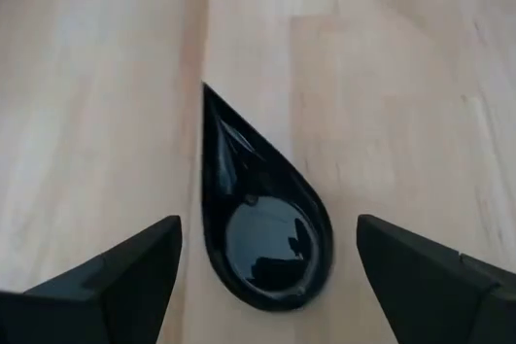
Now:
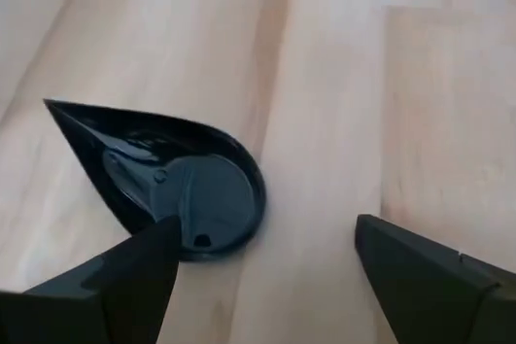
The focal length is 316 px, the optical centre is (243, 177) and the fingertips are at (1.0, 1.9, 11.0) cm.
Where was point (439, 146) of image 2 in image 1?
[332, 132]
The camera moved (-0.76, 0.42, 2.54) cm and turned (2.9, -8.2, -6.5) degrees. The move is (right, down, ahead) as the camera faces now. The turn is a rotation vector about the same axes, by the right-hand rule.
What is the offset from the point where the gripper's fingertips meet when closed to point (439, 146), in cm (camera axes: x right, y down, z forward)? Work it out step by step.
Match in image 1: (332, 132)
Lens distortion: small
Corrected for the turn = (332, 132) rotated by (-2.9, 8.2, 6.5) degrees = (386, 160)
Shift in x = 386 - 439 = -53 px
Pixels from centre = 386 - 243 = 143 px
Depth = (focal length * move right - pixels from centre * move ahead) / shift = (316 * (-0.76) - 143 * 2.54) / (-53) = (-240.16 - 363.22) / (-53) = -603.38 / (-53) = 11.4 cm
Right of the camera = (x - centre x) * depth / focal length = (439 - 243) * 11.4 / 316 = 7.1 cm
Down from the camera = (y - centre y) * depth / focal length = (146 - 177) * 11.4 / 316 = -1.1 cm
Offset = (right, down, depth) - fingertips = (7.1, -1.1, 11.4) - (1.0, 1.9, 11.0) = (6.1, -3.0, 0.4) cm
Between the fingers? no
